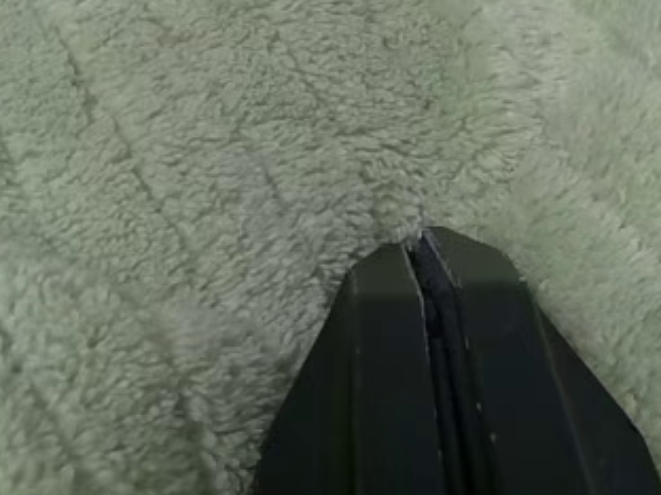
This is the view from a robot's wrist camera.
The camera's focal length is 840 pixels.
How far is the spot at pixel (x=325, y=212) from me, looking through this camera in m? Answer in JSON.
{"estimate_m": 0.094}
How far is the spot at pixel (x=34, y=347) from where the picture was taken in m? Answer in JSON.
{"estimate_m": 0.075}
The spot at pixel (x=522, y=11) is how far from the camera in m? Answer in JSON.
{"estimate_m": 0.109}
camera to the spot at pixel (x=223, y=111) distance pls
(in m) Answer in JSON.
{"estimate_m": 0.098}
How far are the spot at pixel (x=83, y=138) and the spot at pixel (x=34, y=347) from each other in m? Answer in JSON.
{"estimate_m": 0.028}
